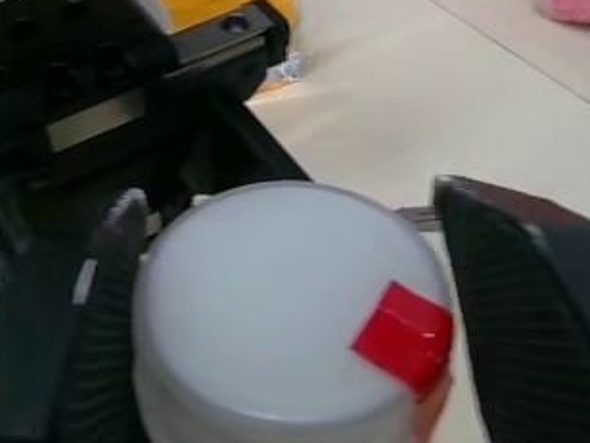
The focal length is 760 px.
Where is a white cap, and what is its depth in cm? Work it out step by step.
Pixel: (282, 428)
Edges: (137, 317), (398, 379)
Apparent size = √((398 − 137)² + (379 − 317)²) = 268 px
Real size ≈ 2.8 cm
Depth = focal length × real size / apparent size = 760 × 2.8 / 268 = 7.9 cm
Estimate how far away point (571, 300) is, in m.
0.066
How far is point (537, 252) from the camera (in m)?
0.072
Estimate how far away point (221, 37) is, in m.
0.142
